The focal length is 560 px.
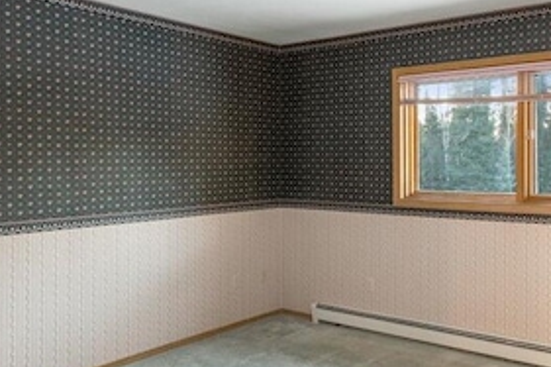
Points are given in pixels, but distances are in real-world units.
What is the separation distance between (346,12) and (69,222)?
225cm

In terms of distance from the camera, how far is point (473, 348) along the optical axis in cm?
375

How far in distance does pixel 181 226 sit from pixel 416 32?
90.6 inches

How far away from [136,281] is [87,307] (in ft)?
1.16

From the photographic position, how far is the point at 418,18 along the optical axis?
13.0 ft

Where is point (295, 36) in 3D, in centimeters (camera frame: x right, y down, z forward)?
(19, -122, 474)

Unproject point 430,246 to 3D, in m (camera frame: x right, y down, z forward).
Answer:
(1.17, 0.47, 4.08)

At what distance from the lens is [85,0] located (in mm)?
3974

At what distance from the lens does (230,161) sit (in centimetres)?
484

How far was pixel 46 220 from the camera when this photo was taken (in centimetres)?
386

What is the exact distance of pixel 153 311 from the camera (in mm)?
4365

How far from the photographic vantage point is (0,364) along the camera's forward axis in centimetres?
367

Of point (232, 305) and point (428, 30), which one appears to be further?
point (232, 305)

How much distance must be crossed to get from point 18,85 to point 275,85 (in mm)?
2058

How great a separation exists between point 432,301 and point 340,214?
42.7 inches

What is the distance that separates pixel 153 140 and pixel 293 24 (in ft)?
4.33

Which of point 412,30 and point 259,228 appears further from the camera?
point 259,228

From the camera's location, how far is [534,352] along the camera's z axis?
135 inches

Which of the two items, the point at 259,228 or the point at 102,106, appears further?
the point at 259,228

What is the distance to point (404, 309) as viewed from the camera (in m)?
4.27

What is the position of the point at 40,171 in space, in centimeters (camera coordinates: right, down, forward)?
(-135, -7, 384)
